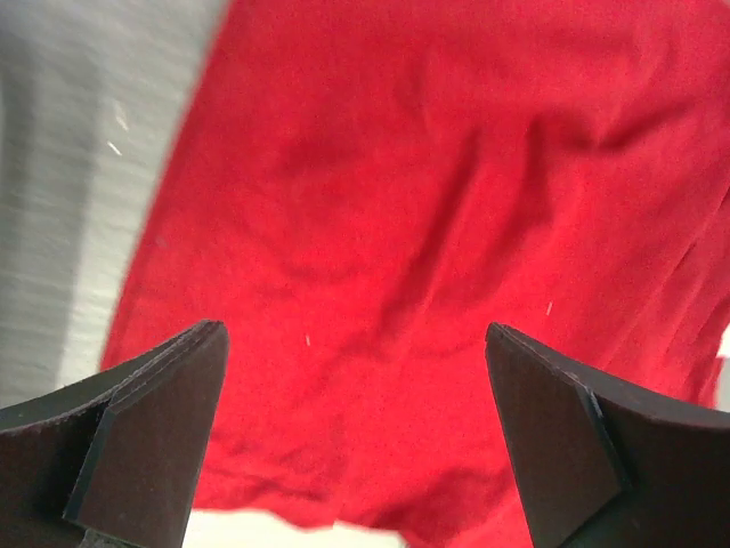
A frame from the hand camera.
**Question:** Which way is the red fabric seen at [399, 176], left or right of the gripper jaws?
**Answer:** Looks like right.

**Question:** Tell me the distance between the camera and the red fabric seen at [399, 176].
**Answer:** Maybe 0.287 m.

